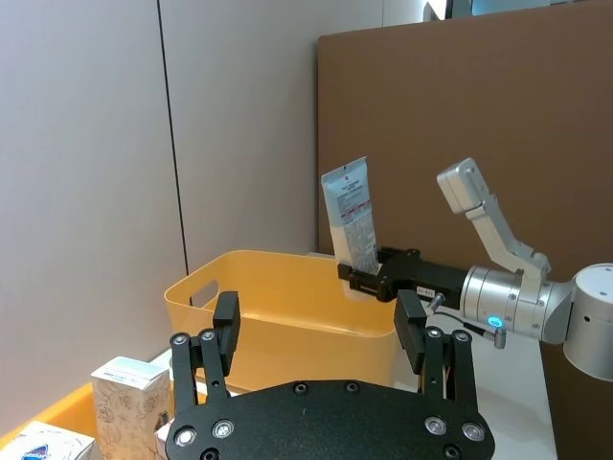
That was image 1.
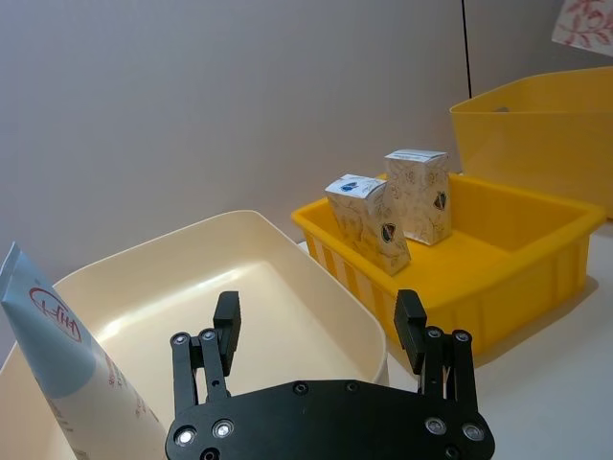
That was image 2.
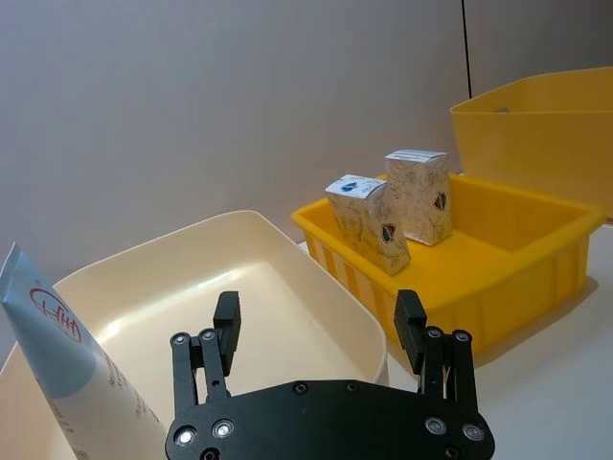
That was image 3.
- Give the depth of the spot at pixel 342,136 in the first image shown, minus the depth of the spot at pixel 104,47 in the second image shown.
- 49.3cm
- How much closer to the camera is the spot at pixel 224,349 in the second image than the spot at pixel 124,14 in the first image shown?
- 28.3cm
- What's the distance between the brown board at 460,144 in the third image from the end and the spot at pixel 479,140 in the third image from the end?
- 3.6cm
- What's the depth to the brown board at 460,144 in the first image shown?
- 75.0cm
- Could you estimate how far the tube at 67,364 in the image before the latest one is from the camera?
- 18.1cm
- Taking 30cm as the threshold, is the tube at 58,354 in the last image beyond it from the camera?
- No
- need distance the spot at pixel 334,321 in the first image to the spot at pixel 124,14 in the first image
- 51.8cm
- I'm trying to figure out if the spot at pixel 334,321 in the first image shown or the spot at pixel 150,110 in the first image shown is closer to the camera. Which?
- The spot at pixel 150,110 in the first image shown
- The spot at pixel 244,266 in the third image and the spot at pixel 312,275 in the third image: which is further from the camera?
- The spot at pixel 244,266 in the third image
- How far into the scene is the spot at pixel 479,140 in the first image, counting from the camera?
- 73.1cm
